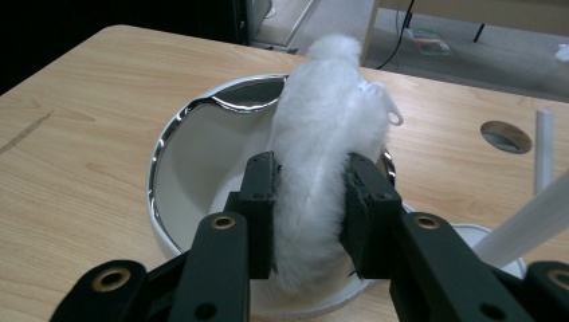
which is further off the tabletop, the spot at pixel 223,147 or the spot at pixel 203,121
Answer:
The spot at pixel 203,121 is higher.
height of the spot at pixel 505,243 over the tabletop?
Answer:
Its height is 5.2 centimetres.
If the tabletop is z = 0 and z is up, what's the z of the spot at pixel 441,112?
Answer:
It's 0.0 centimetres up.
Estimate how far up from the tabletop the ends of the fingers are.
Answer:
The drop is 12.3 centimetres.
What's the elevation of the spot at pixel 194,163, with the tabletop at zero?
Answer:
It's 7.0 centimetres up.
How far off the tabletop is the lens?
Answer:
It's 21.3 centimetres up.
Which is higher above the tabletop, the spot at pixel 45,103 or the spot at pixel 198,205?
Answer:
The spot at pixel 198,205 is higher.
